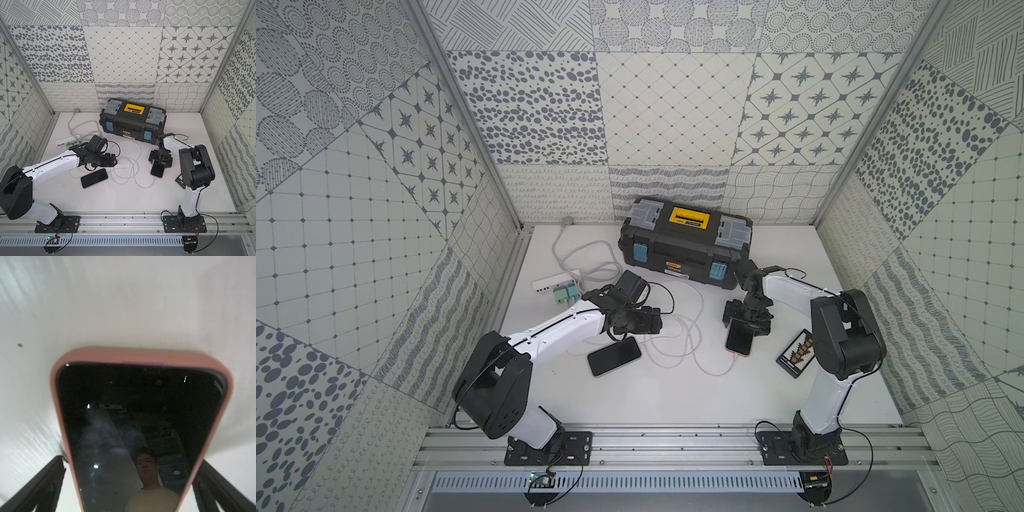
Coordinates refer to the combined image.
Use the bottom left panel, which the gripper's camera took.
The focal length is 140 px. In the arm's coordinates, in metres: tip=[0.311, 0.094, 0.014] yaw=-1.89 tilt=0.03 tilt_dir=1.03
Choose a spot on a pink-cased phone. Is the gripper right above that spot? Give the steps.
Pink-cased phone: at (139, 415)
Where the gripper would land: (126, 459)
Offset right in the picture ≈ 0.006 m
Offset up in the picture ≈ 0.044 m
Picture right, in the arm's axes = (cos(yaw), sin(yaw)) = (cos(-1.89), sin(-1.89)) = (-0.314, -0.949)
Picture up, in the arm's axes = (-sin(yaw), cos(yaw)) = (0.949, -0.314)
Move = offset right × picture right + offset up × picture up = 0.006 × (-0.314, -0.949) + 0.044 × (0.949, -0.314) = (0.040, -0.020) m
New position = tip + move = (0.311, 0.094) + (0.040, -0.020) = (0.351, 0.074) m
Length of the move = √(0.040² + (-0.020)²) = 0.045 m
Lined up (within 0.02 m)? 0.045 ≥ 0.02, so no
